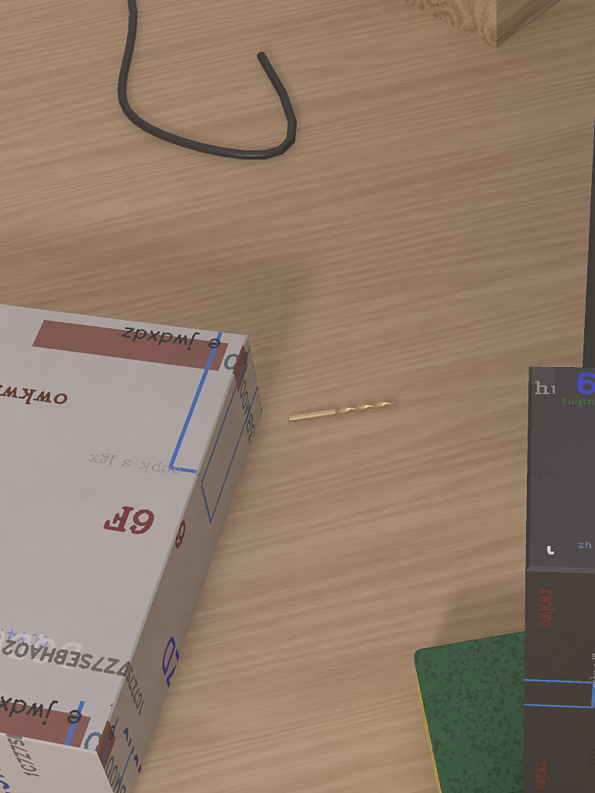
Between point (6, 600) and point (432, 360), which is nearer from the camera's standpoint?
point (6, 600)

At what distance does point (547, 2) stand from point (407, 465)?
324mm

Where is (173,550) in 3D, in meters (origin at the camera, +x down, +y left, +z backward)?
(0.061, 0.049, -0.651)

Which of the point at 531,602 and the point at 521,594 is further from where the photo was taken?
the point at 521,594

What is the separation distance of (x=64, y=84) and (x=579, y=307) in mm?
328

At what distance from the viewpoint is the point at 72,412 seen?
0.697 meters

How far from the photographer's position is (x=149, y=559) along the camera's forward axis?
2.115 ft

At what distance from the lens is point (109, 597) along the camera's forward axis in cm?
63.5

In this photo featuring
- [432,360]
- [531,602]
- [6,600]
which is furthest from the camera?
[432,360]

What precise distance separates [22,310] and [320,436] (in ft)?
0.473

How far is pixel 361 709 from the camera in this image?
0.655m

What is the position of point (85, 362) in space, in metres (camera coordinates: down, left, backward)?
(-0.015, 0.091, -0.714)

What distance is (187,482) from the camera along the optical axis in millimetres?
667

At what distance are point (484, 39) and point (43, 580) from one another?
426mm

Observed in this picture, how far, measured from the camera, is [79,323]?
0.729 meters

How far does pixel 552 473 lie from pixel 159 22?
0.652 m

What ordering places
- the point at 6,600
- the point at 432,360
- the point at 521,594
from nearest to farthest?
the point at 6,600 < the point at 521,594 < the point at 432,360

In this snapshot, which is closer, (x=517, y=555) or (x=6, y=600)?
(x=6, y=600)

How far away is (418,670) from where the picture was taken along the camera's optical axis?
632 mm

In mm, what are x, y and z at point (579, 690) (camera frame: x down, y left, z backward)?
(67, -64, -376)

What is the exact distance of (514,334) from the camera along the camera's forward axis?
0.772 metres

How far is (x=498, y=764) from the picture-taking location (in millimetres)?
603

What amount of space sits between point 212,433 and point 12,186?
0.839 feet
